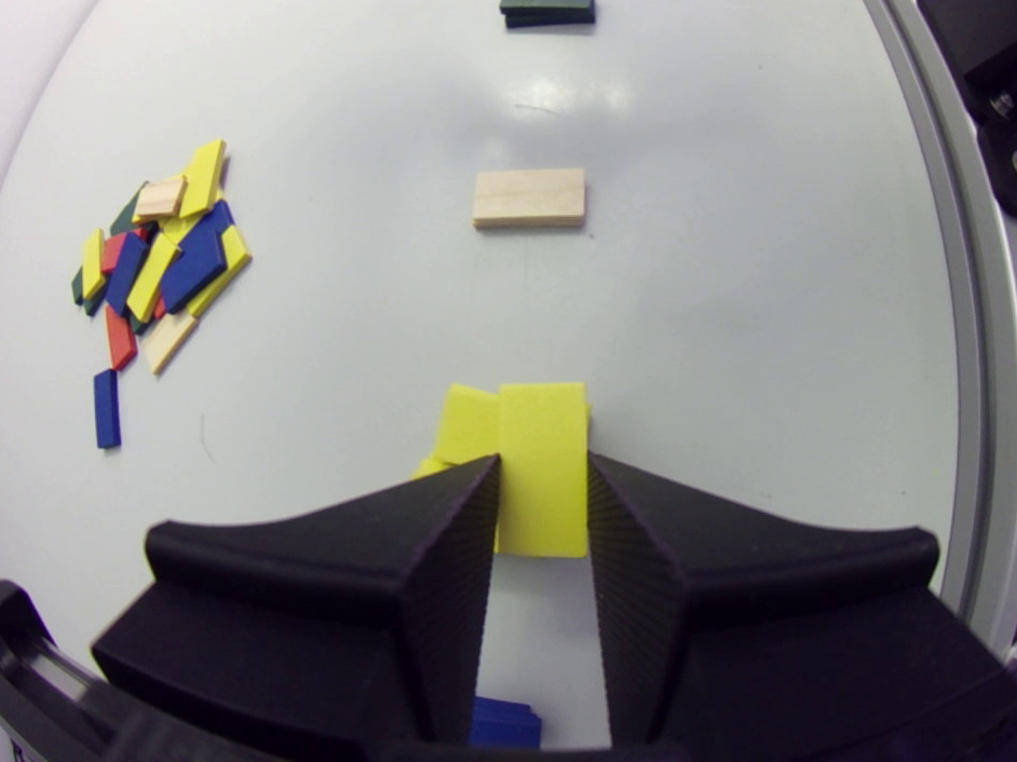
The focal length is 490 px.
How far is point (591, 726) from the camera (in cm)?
13.6
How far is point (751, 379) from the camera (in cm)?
15.3
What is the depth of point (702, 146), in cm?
17.1
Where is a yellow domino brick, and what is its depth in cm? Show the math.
Position in the image: (543, 431)
Edges: (542, 384), (542, 556)
Apparent span = 556 − 384 = 172 px
Real span ≈ 5.0 cm
Distance from the camera = focal length × real span / apparent span = 490 × 5.0 / 172 = 14.2 cm
